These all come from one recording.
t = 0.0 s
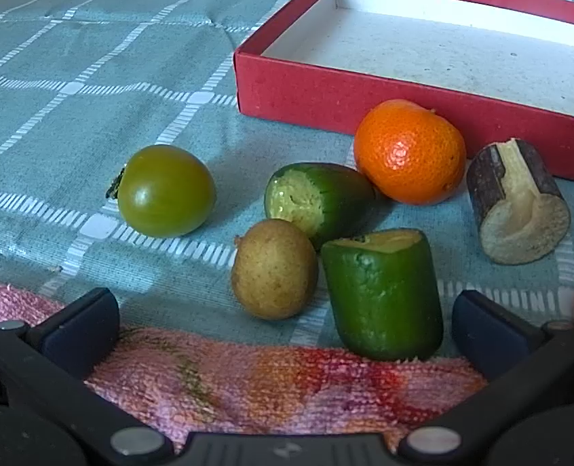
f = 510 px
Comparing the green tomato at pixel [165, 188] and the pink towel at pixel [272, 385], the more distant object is the green tomato.
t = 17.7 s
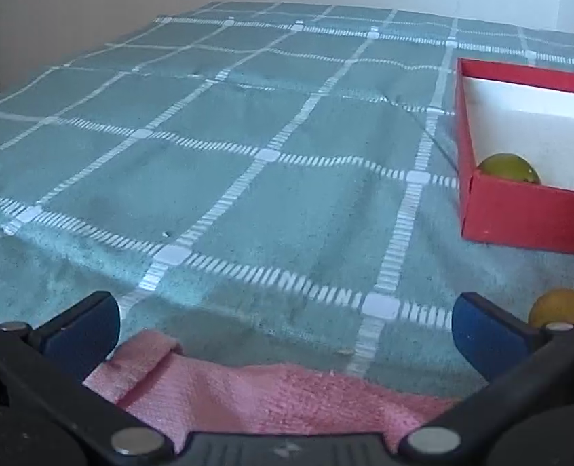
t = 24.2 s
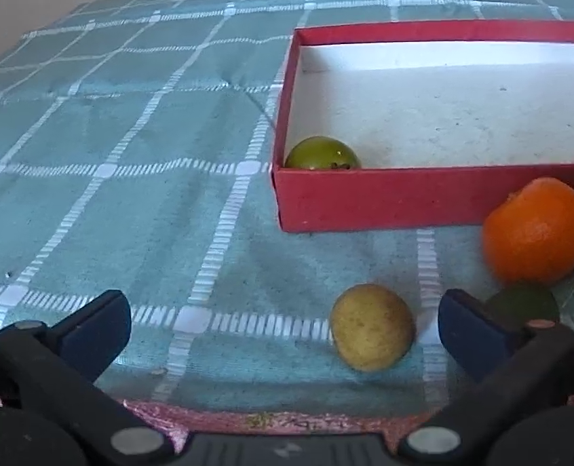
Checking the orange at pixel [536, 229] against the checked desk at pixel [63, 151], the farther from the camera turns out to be the checked desk.
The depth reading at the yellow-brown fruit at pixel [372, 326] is 15.1 centimetres.
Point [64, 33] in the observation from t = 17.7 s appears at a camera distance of 90.1 centimetres.
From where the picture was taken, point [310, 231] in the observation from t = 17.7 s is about 22.8 centimetres away.
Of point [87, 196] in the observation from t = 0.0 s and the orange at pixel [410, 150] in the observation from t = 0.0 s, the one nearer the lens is the orange at pixel [410, 150] in the observation from t = 0.0 s.
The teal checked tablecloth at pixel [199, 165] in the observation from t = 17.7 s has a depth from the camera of 28.2 centimetres.
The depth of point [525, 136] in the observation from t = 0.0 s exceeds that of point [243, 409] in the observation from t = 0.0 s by 7.9 centimetres.
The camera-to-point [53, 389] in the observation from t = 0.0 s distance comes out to 7.3 centimetres.
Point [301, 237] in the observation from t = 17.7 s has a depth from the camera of 22.4 centimetres.
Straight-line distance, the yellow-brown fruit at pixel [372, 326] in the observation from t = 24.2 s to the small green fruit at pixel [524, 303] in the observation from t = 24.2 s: 4.8 centimetres.
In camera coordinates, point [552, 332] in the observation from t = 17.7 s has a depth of 9.9 centimetres.
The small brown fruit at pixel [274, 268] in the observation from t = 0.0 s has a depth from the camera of 14.4 centimetres.
